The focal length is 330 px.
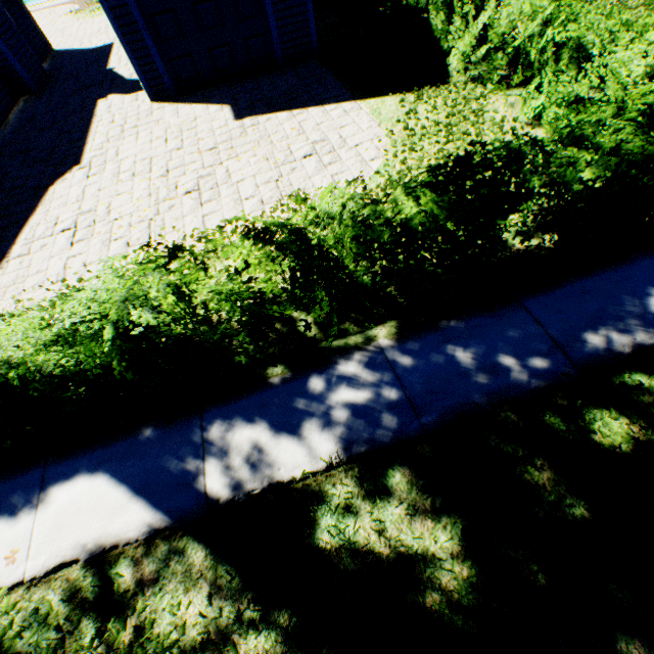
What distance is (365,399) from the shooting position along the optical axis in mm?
3557

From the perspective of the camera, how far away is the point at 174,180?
6953 millimetres

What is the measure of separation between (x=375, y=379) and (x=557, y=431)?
5.86 feet

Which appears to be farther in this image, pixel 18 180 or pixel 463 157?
pixel 18 180

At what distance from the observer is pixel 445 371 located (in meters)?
3.61

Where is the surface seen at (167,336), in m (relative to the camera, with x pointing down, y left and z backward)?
(0.09, 1.52, -3.11)

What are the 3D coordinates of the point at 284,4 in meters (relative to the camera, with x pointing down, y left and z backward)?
(-8.80, 1.16, -8.92)

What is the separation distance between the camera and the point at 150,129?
862 centimetres

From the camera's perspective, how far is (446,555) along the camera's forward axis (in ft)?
8.86

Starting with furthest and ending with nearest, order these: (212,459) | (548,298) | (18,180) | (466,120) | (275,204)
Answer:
(18,180) → (466,120) → (275,204) → (548,298) → (212,459)

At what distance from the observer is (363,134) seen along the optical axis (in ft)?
22.8

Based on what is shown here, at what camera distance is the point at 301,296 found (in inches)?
127

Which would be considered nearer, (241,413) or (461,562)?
(461,562)

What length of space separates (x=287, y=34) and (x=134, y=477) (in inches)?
461

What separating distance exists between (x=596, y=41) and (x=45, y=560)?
31.2 ft

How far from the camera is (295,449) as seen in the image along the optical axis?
3.36m

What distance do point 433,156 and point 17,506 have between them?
7.77m

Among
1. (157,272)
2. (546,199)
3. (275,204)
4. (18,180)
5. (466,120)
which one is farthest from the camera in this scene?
(18,180)

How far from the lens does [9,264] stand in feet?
19.9

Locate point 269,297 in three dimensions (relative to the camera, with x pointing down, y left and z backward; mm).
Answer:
(-414, 820, -4645)

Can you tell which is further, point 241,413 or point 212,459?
point 241,413

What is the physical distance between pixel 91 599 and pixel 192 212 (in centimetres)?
567

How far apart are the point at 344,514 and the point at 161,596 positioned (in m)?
1.70
